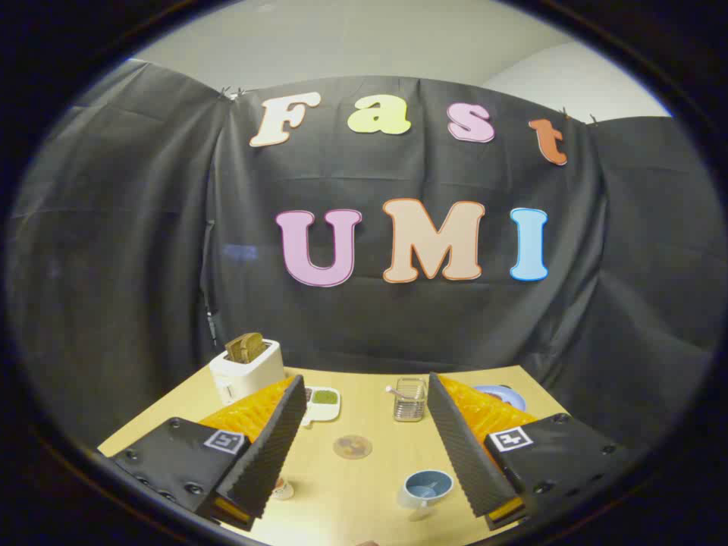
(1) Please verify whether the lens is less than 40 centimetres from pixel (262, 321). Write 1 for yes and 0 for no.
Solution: 0
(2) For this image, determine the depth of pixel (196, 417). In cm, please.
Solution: 42.3 centimetres
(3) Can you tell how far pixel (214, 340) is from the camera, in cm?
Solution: 90.9 centimetres
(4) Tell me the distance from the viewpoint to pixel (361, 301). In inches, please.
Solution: 33.4 inches
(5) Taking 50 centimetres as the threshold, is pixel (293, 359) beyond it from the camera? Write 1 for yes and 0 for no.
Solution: 1
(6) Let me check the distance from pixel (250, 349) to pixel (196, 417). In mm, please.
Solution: 289 millimetres
